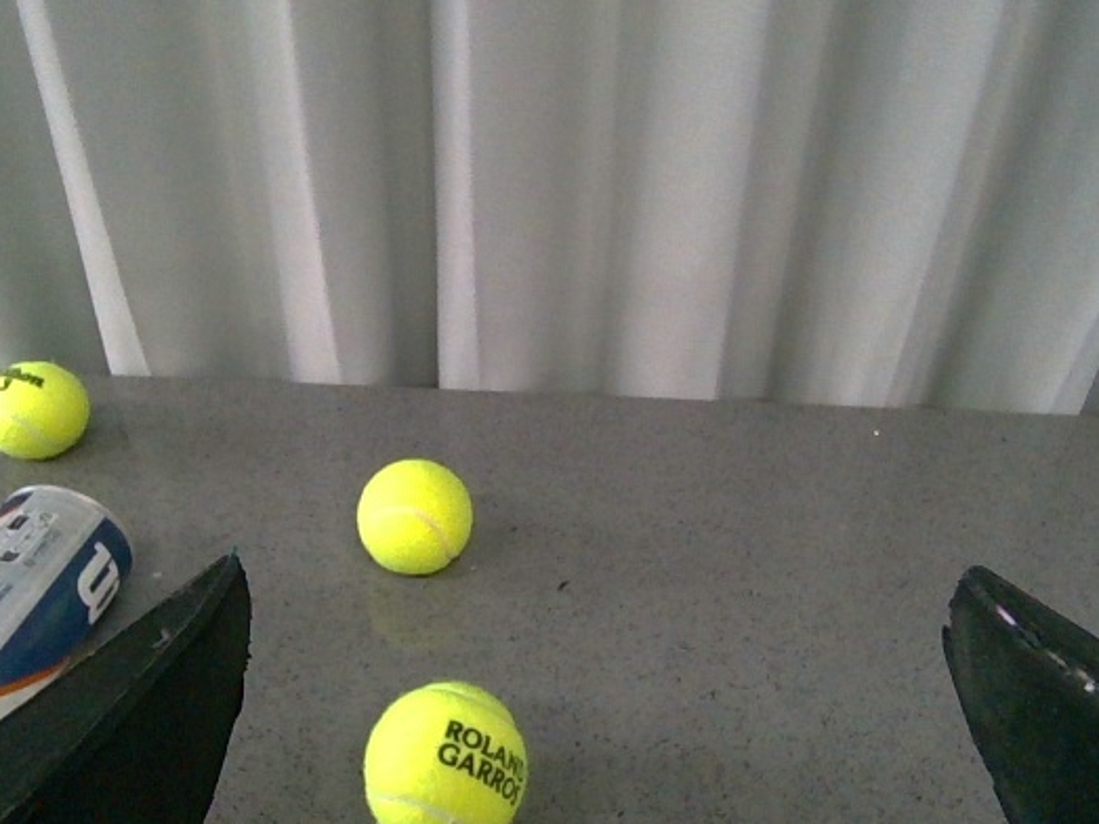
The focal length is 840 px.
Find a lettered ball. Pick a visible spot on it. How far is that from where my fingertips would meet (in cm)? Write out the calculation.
Where the fingertips would meet: pixel (581, 585), depth ~ 10.0 cm
Lettered ball: pixel (446, 759), depth ~ 31.3 cm
Ahead = object depth - fingertip depth = 31.3 - 10.0 = 21.3 cm
Right of the fingertips ~ -3.4 cm
Down from the fingertips ~ 11.4 cm
Distance = sqrt(ahead**2 + right**2 + down**2) = sqrt(21.3**2 + (-3.4)**2 + 11.4**2) = 24.4 cm
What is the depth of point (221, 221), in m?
0.661
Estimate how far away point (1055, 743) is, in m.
0.081
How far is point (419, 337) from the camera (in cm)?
70.3
